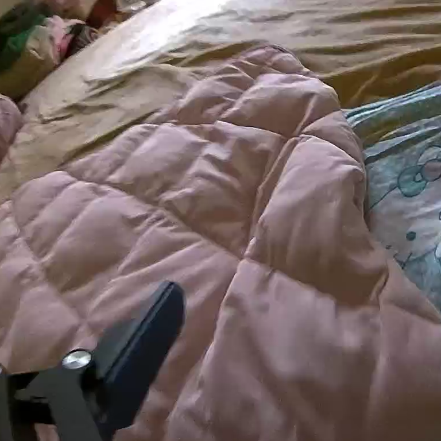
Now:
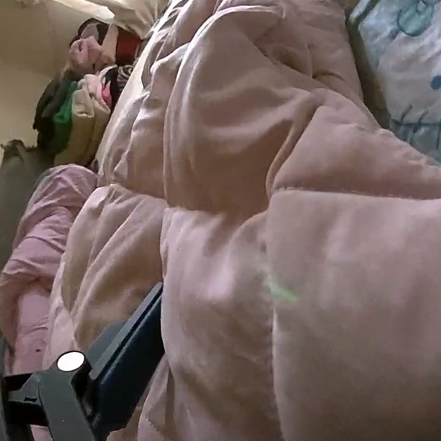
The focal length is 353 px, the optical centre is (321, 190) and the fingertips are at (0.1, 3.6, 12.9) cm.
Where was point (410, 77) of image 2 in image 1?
[394, 226]
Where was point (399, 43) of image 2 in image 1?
[394, 197]
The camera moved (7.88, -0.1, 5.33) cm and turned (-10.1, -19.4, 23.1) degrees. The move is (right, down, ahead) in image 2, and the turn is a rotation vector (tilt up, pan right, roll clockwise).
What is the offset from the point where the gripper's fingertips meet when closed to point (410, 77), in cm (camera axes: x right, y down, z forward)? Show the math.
Match in image 1: (394, 226)
Lens distortion: small
With the camera's turn undone = (394, 226) rotated by (10.1, 19.4, -23.1) degrees = (528, 102)
Parallax in x = 528 − 410 = 118 px
Pixels from centre = 528 − 321 = 207 px
Depth = (focal length × move right − pixels from centre × move ahead) / parallax = (353 × 7.88 − 207 × 5.33) / 118 = (2781.64 − 1103.31) / 118 = 1678.33 / 118 = 14.2 cm
Right of the camera ≈ 3.8 cm
Down from the camera ≈ -4.8 cm
From the fingertips = (right, down, depth) − fingertips = (3.8, -4.8, 14.2) − (0.1, 3.6, 12.9) = (3.7, -8.4, 1.3) cm
Between the fingers? no
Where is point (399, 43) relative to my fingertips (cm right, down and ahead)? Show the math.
Match in image 1: (394, 197)
Lens distortion: large, but it has little effect on this depth
With the camera's turn undone = (394, 197) rotated by (10.1, 19.4, -23.1) degrees = (516, 71)
Parallax in x = 516 − 399 = 117 px
Pixels from centre = 516 − 321 = 195 px
Depth = (focal length × move right − pixels from centre × move ahead) / parallax = (353 × 7.88 − 195 × 5.33) / 117 = (2781.64 − 1039.35) / 117 = 1742.29 / 117 = 14.9 cm
Right of the camera ≈ 3.6 cm
Down from the camera ≈ -6.8 cm
From the fingertips = (right, down, depth) − fingertips = (3.6, -6.8, 14.9) − (0.1, 3.6, 12.9) = (3.5, -10.4, 2.0) cm
Between the fingers? no
